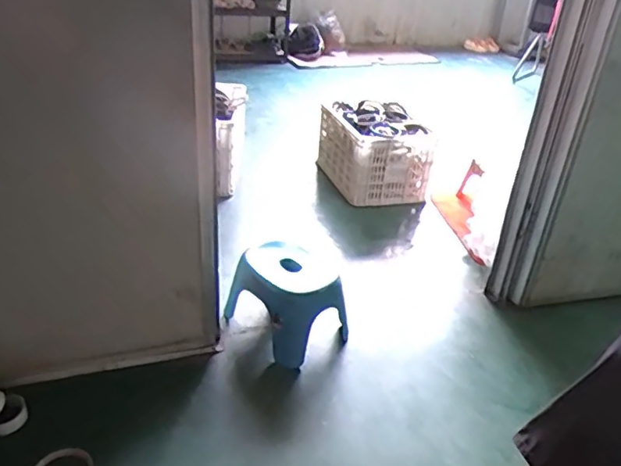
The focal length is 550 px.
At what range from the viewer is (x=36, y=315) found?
3.406 ft

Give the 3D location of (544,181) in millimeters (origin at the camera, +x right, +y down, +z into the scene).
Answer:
(588, -128, 1381)

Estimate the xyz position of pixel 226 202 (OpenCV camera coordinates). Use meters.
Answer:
(-0.269, -0.098, 1.755)

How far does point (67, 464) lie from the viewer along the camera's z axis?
3.300 ft

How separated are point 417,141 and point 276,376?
100.4 cm

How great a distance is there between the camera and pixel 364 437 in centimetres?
111.6

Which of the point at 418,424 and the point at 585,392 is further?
the point at 418,424

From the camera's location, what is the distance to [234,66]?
2546 millimetres

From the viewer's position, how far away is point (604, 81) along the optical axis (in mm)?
1261

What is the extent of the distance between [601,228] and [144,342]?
1174mm

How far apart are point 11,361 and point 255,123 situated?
4.281ft

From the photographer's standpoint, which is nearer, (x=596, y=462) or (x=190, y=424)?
(x=596, y=462)

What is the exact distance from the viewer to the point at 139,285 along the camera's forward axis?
42.33 inches

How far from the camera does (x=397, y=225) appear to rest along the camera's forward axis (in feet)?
6.03

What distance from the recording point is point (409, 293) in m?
1.61

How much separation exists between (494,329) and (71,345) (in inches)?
41.49

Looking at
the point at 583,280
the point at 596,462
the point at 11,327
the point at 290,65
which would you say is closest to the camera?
the point at 596,462

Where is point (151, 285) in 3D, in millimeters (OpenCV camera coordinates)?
(-314, 104, 1091)

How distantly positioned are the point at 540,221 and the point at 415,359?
1.577 feet

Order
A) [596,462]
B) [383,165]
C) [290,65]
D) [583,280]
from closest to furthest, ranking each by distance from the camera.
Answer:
[596,462], [583,280], [383,165], [290,65]

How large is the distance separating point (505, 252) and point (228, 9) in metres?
1.64

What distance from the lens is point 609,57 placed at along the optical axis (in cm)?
124.2

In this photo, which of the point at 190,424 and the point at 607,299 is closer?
the point at 190,424
